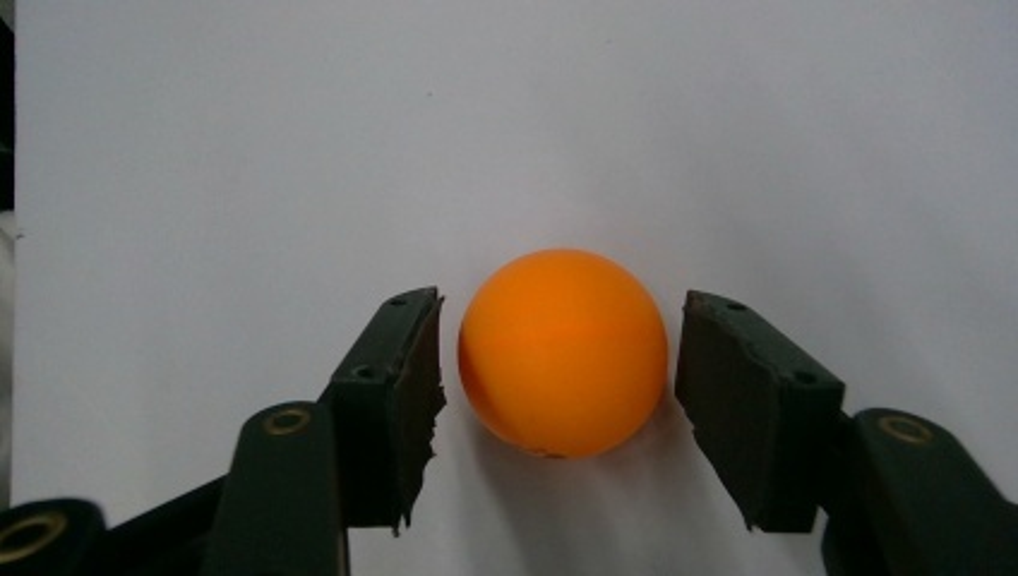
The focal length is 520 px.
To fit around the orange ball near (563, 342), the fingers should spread 0.034 m.
